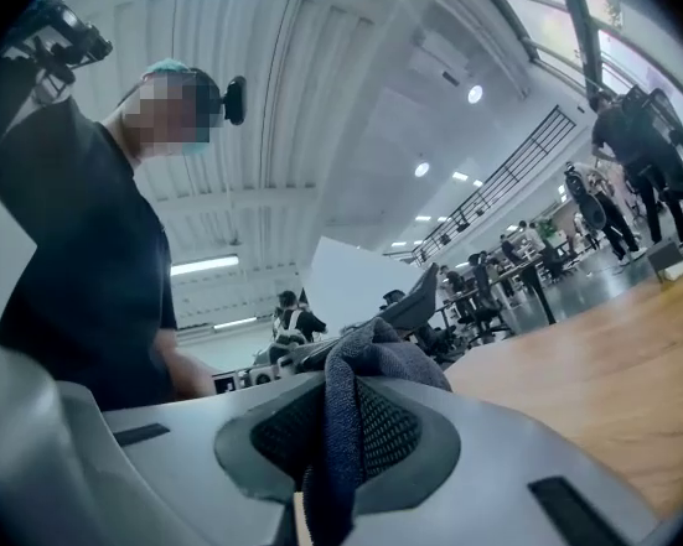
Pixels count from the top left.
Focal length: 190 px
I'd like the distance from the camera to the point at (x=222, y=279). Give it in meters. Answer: 3.18 metres
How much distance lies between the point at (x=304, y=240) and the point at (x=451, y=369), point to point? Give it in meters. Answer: 2.59 metres
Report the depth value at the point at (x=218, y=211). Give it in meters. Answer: 1.83 metres
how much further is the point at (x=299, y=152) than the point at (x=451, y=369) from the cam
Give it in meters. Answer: 1.06 metres
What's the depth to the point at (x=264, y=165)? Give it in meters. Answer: 1.72 metres
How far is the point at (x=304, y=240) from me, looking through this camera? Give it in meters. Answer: 2.86 metres
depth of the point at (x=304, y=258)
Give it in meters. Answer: 3.17 metres
